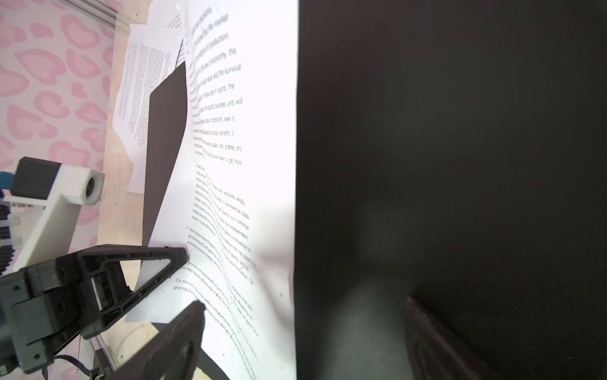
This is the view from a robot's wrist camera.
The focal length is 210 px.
- depth of point (420, 199): 3.8 in
- point (381, 320) vs point (508, 331) nearer: point (508, 331)
- measured depth of point (553, 218): 2.8 in
- measured depth of point (542, 21): 3.0 in
- straight-line distance point (553, 218) to point (381, 320): 3.0 in
- 3D distance between point (542, 21) and point (508, 331): 4.1 in
- Euclidean distance point (420, 199) to point (230, 24): 4.3 in
